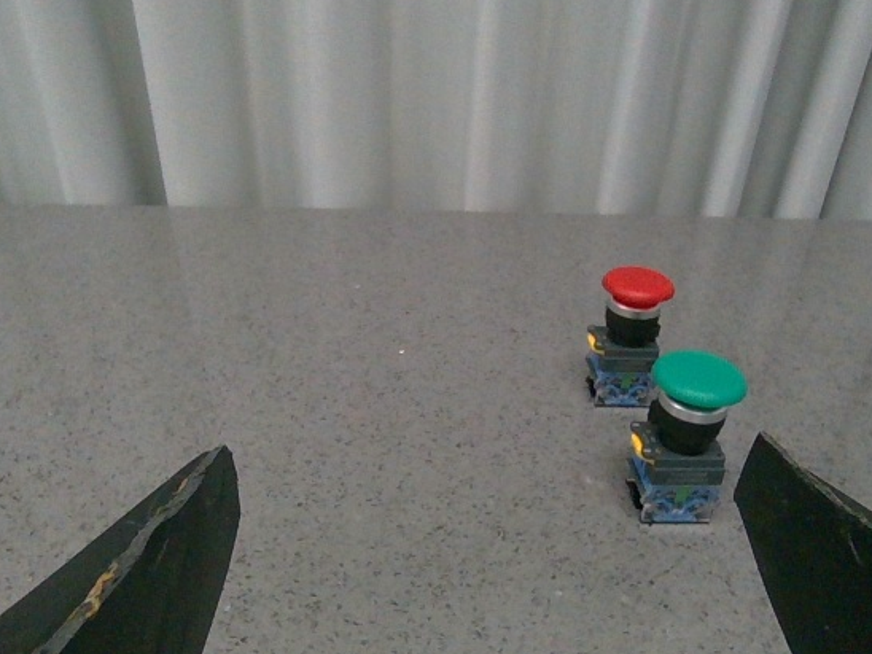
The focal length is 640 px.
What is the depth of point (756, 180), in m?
0.67
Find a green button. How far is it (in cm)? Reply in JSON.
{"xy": [699, 379], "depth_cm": 26.1}
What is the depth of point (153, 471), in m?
0.32
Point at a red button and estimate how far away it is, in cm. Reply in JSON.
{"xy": [635, 287], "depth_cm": 33.8}
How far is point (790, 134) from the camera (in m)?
0.64
